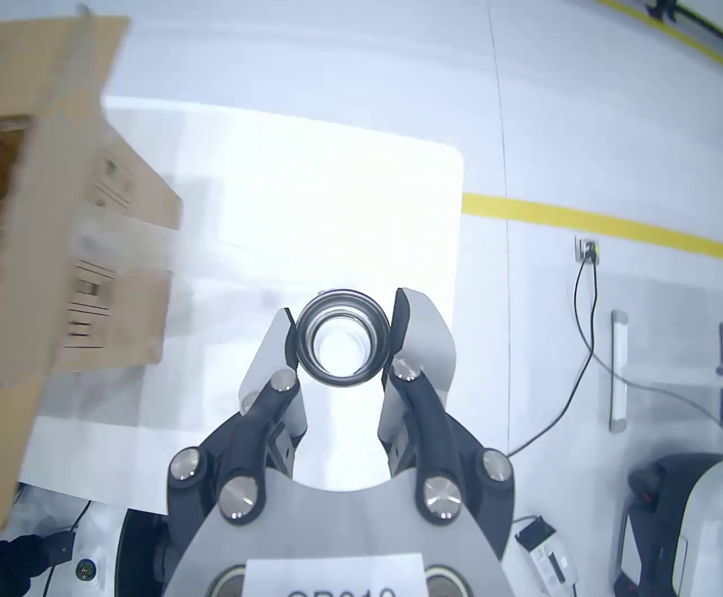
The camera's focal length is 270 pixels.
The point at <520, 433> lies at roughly 100.4 centimeters from the camera.
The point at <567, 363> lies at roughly 107.8 centimeters from the camera.
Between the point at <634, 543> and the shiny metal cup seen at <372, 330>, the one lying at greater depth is the point at <634, 543>.
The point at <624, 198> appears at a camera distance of 126.1 centimeters.
